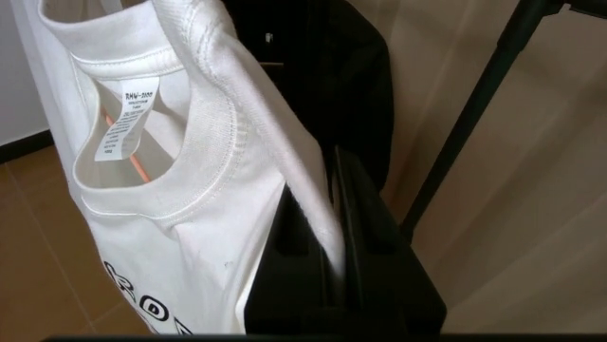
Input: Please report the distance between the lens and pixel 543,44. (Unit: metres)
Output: 0.459 m
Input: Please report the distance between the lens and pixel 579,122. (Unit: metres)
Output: 0.483 m
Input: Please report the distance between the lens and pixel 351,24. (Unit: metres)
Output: 0.487 m
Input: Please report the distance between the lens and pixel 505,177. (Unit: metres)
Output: 0.613 m
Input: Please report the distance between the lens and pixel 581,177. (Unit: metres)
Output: 0.521 m
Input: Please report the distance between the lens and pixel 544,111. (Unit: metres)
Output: 0.507 m
